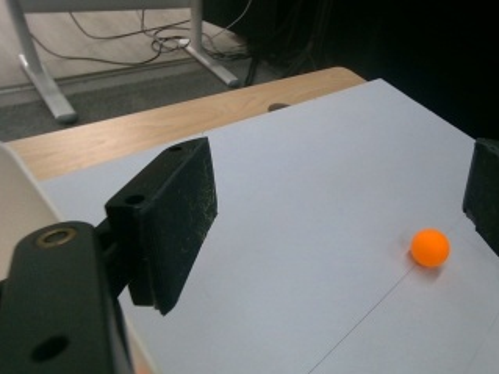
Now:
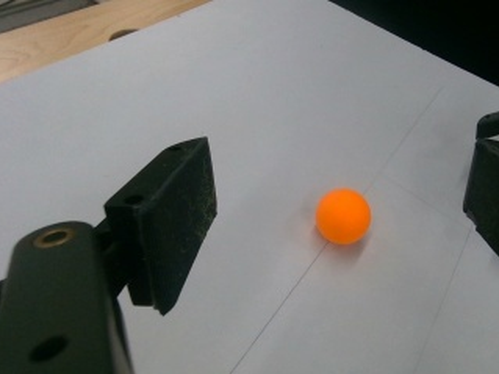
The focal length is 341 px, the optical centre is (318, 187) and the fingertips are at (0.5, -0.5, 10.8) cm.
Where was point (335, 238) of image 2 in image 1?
[423, 261]
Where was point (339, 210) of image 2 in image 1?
[428, 242]
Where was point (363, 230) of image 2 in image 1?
[443, 258]
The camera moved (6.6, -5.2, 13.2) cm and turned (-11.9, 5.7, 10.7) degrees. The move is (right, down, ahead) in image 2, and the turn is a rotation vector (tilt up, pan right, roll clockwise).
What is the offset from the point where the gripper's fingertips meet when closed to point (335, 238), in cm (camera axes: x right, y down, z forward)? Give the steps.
Match in image 1: (423, 261)
Lens distortion: small
With the camera's turn undone = (423, 261) rotated by (11.9, -5.7, -10.7) degrees = (390, 172)
Disparity in y = 172 - 238 = -66 px
Pixels from centre = 172 - 187 = -15 px
Depth = (focal length * move down - pixels from centre * move ahead) / disparity = (341 * (-5.2) - (-15) * 13.2) / (-66) = (-1773.2 - (-198)) / (-66) = -1575.2 / (-66) = 23.9 cm
Right of the camera = (x - centre x) * depth / focal length = (335 - 318) * 23.9 / 341 = 1.2 cm
Down from the camera = (y - centre y) * depth / focal length = (238 - 187) * 23.9 / 341 = 3.6 cm
From the fingertips = (right, down, depth) - fingertips = (1.2, 3.6, 23.9) - (0.5, -0.5, 10.8) = (0.7, 4.1, 13.1) cm
If I closed now, would that point be between the fingertips? no
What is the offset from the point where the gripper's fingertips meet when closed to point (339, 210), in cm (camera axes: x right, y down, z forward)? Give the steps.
Match in image 1: (428, 242)
Lens distortion: small
With the camera's turn undone = (428, 242) rotated by (11.9, -5.7, -10.7) degrees = (393, 153)
Disparity in y = 153 - 210 = -57 px
Pixels from centre = 153 - 187 = -34 px
Depth = (focal length * move down - pixels from centre * move ahead) / disparity = (341 * (-5.2) - (-34) * 13.2) / (-57) = (-1773.2 - (-448.8)) / (-57) = -1324.4 / (-57) = 23.2 cm
Right of the camera = (x - centre x) * depth / focal length = (339 - 318) * 23.2 / 341 = 1.4 cm
Down from the camera = (y - centre y) * depth / focal length = (210 - 187) * 23.2 / 341 = 1.6 cm
From the fingertips = (right, down, depth) - fingertips = (1.4, 1.6, 23.2) - (0.5, -0.5, 10.8) = (0.9, 2.1, 12.4) cm
If I closed now, would that point be between the fingertips? no
